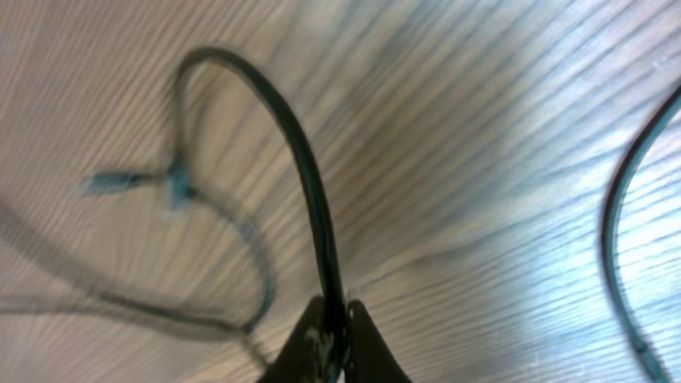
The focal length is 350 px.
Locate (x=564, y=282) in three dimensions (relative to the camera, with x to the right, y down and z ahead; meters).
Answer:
(0.100, 0.040, 0.153)

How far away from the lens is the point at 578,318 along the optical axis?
0.517 ft

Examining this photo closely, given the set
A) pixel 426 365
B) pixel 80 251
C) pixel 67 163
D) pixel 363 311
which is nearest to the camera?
pixel 363 311

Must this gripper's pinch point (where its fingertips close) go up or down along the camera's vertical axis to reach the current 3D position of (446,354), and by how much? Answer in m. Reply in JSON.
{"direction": "down", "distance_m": 0.055}

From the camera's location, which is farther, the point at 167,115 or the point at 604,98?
the point at 167,115

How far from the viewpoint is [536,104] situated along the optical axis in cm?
13.1

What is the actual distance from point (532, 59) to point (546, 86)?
0.01m

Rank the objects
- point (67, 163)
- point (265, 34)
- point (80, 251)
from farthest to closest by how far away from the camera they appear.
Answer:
point (80, 251), point (67, 163), point (265, 34)

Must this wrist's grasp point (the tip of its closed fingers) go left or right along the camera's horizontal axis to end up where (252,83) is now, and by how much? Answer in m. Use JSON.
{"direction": "left", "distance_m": 0.041}

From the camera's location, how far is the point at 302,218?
182 mm

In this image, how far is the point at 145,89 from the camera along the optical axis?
182 mm

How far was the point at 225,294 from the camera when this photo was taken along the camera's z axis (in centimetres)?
22.1

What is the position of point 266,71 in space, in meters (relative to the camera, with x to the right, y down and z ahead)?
(-0.034, -0.055, 0.158)

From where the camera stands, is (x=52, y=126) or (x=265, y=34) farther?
(x=52, y=126)

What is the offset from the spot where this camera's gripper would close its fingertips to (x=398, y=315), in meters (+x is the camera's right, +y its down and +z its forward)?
(0.032, 0.033, 0.091)

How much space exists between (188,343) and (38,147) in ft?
0.55

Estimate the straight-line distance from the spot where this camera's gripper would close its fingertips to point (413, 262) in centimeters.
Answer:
8.5

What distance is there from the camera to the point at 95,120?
0.20 metres

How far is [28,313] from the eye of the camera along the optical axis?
308 millimetres

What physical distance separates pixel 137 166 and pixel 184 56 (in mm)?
76

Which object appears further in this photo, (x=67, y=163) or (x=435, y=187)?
(x=67, y=163)

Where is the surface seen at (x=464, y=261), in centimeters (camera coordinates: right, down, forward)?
(5.8, 3.3, 16.3)

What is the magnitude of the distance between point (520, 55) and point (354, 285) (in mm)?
132

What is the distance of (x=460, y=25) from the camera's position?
0.422ft

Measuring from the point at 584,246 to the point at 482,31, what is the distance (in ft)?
0.32

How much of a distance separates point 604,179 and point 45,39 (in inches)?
11.18

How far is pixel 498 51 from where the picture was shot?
12.8 cm
